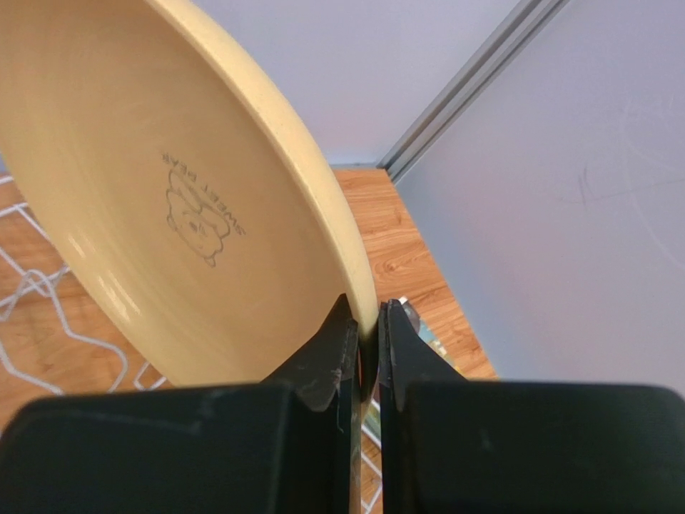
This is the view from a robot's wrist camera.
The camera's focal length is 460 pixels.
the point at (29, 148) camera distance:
7.6in
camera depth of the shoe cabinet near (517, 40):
not in frame
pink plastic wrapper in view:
no
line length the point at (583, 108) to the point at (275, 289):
18.5in
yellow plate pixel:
(168, 204)
